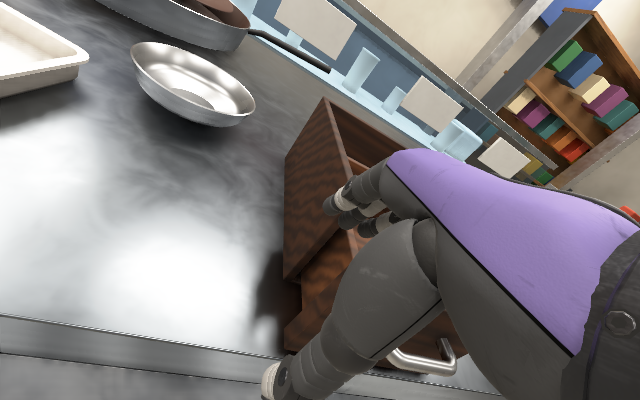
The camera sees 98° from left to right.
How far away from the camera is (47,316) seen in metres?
0.178

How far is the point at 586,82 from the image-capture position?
2.704 metres

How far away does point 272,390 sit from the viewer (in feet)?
0.392

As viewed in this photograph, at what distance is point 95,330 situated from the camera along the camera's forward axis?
186 mm

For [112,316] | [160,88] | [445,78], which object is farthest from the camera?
[445,78]

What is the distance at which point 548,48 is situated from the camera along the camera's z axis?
2.437 m

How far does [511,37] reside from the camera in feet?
6.901

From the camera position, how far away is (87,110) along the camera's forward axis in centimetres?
32.2

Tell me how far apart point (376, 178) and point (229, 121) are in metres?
0.335

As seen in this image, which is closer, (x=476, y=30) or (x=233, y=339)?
(x=233, y=339)

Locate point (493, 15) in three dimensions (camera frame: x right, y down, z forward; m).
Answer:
(1.704, -1.812, 2.753)

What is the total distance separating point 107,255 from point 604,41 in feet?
12.218

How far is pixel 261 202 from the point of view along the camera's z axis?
37.8cm

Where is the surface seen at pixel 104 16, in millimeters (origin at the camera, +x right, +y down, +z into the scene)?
(-392, -333, 509)

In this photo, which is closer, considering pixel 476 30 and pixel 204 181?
pixel 204 181

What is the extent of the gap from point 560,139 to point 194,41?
3.702 m

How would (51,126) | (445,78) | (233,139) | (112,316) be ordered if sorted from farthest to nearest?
(445,78), (233,139), (51,126), (112,316)

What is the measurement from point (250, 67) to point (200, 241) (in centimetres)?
64.0

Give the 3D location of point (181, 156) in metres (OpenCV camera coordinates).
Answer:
(-0.175, -0.055, 0.355)

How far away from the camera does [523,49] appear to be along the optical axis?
2.978 meters

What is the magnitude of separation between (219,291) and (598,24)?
11.320ft

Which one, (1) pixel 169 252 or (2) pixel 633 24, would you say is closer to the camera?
(1) pixel 169 252

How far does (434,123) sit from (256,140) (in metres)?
1.036
